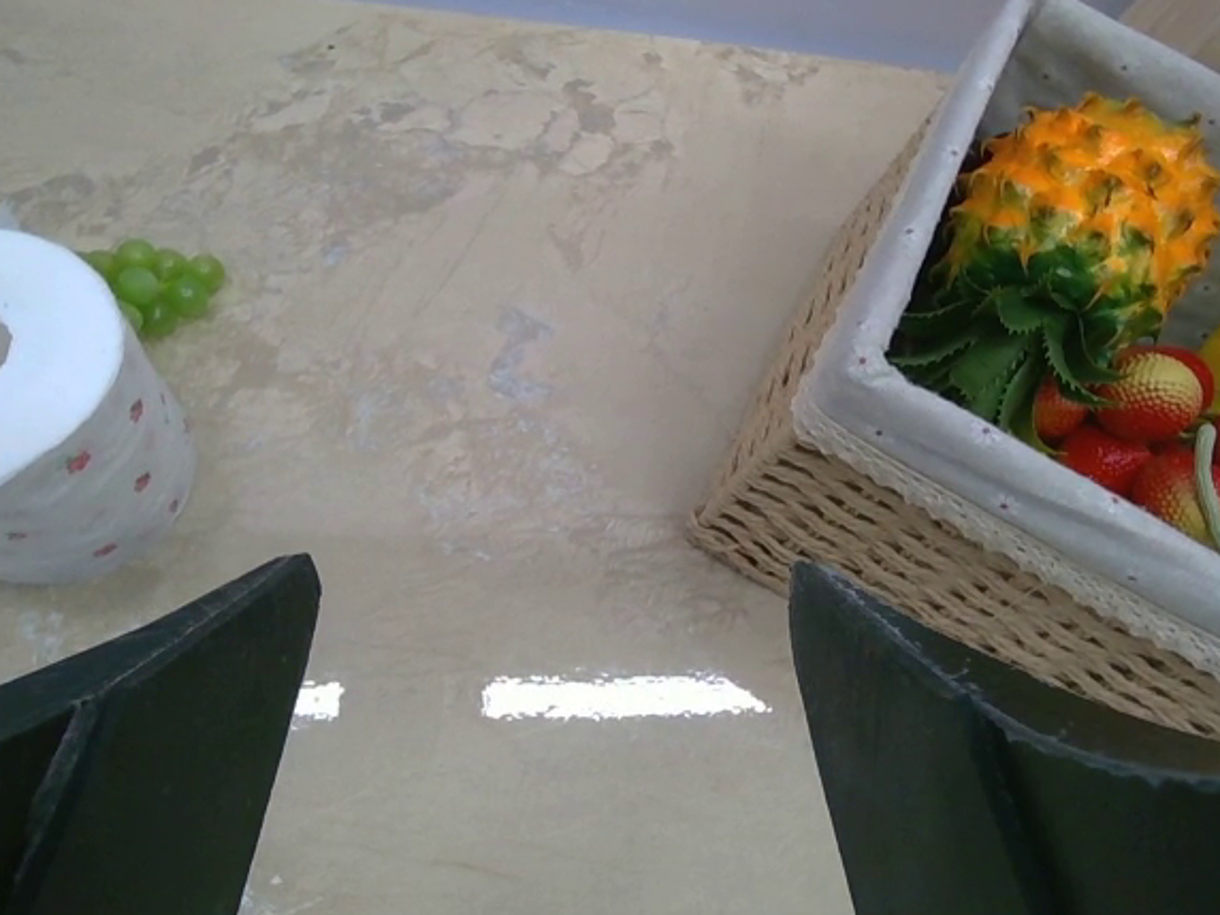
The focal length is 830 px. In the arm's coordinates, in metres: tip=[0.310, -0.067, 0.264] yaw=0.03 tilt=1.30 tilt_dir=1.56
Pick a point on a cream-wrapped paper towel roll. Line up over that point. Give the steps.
Cream-wrapped paper towel roll: pixel (43, 434)
Spot straight below the gripper: (480, 743)
Gap right in the picture ≈ -0.159 m
Gap up in the picture ≈ 0.083 m
Picture right, in the arm's axes = (cos(yaw), sin(yaw)) = (cos(0.03), sin(0.03)) = (1.000, 0.030)
Picture up, in the arm's axes = (-sin(yaw), cos(yaw)) = (-0.030, 1.000)
Move = gap right * picture right + gap up * picture up = -0.159 * (1.000, 0.030) + 0.083 * (-0.030, 1.000) = (-0.161, 0.078) m
Target = tip + move = (0.310, -0.067) + (-0.161, 0.078) = (0.149, 0.011) m
Distance to move = sqrt((-0.161)^2 + 0.078^2) = 0.179 m
Lined up to begin with (within 0.02 m)? 0.179 >= 0.02, so no
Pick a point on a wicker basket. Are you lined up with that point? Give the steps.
Wicker basket: pixel (783, 504)
Spot straight below the gripper: (480, 743)
Gap right in the picture ≈ 0.120 m
Gap up in the picture ≈ 0.091 m
Picture right, in the arm's axes = (cos(yaw), sin(yaw)) = (cos(0.03), sin(0.03)) = (1.000, 0.030)
Picture up, in the arm's axes = (-sin(yaw), cos(yaw)) = (-0.030, 1.000)
Move = gap right * picture right + gap up * picture up = 0.120 * (1.000, 0.030) + 0.091 * (-0.030, 1.000) = (0.117, 0.095) m
Target = tip + move = (0.310, -0.067) + (0.117, 0.095) = (0.427, 0.028) m
Distance to move = sqrt(0.117^2 + 0.095^2) = 0.151 m
Lined up (within 0.02 m)? 0.151 >= 0.02, so no
